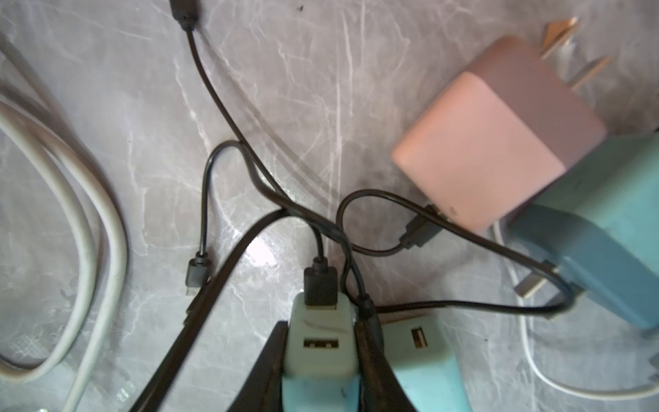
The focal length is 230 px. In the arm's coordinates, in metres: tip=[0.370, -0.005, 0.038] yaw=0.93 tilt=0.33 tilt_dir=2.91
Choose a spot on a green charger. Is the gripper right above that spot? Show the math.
Green charger: at (319, 360)
Going straight down, the gripper lands at: (322, 332)
Offset right in the image ≈ 0.002 m
Offset up in the image ≈ 0.008 m (as if seen from straight overhead; perspective puts the point's pixel below the landing spot)
Image right, in the arm's axes = (cos(yaw), sin(yaw)) = (cos(0.93), sin(0.93)) = (0.598, 0.802)
Image up, in the arm's axes = (-sin(yaw), cos(yaw)) = (-0.802, 0.598)
Move = offset right × image right + offset up × image up = 0.002 × (0.598, 0.802) + 0.008 × (-0.802, 0.598) = (-0.005, 0.006) m
Goal = tip + move = (0.370, -0.005) + (-0.005, 0.006) = (0.365, 0.001) m
Length of the move = √((-0.005)² + 0.006²) = 0.008 m
Lined up (within 0.02 m)? 0.008 < 0.02, so yes
